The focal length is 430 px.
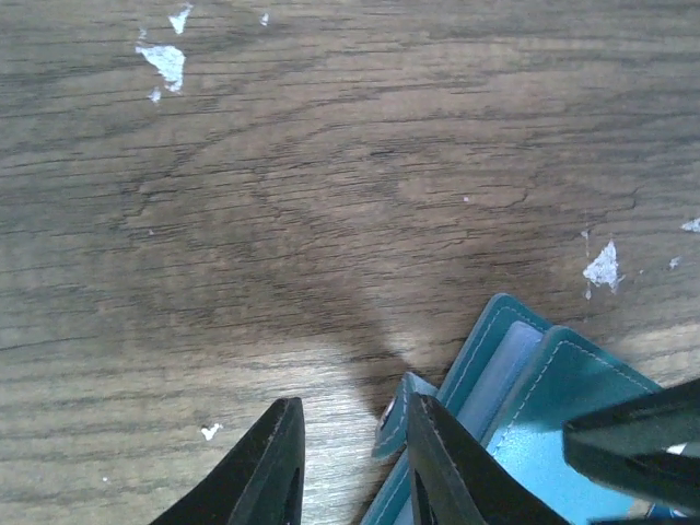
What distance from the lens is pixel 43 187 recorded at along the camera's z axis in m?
0.12

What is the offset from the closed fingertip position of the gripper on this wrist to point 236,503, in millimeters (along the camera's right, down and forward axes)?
(-15, -5, -42)

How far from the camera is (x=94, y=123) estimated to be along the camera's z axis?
0.409 ft

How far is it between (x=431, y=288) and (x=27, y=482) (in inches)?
5.43

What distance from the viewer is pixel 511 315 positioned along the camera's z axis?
0.15 m

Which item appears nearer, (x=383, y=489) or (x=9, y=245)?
(x=9, y=245)

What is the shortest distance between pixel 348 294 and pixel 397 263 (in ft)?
0.06

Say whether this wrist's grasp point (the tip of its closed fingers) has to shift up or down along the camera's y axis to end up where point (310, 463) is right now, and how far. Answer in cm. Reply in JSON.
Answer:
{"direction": "down", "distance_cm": 3.1}

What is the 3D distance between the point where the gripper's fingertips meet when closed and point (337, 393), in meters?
0.05

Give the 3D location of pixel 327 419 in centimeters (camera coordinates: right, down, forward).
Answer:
(-0.9, 5.1, 14.2)

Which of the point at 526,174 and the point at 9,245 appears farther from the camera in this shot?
the point at 526,174

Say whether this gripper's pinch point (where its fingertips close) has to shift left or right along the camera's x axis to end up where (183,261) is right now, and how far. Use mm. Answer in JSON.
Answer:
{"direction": "left", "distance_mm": 53}

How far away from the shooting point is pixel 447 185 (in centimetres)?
14.5

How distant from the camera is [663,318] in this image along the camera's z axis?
164 millimetres

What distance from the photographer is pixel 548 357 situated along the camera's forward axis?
0.387 feet

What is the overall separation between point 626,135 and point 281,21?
128mm

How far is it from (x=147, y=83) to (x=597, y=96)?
0.499 feet

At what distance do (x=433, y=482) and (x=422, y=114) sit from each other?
4.42 inches

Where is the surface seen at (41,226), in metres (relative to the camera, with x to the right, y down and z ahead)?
(-0.092, -0.011, 0.124)

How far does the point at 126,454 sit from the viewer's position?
0.13 meters

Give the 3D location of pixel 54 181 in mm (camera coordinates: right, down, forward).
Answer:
(-88, -25, 124)

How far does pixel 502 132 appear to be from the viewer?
0.15m

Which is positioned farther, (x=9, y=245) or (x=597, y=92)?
(x=597, y=92)

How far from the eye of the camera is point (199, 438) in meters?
0.14

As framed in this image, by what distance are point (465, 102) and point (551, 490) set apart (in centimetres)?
12.5
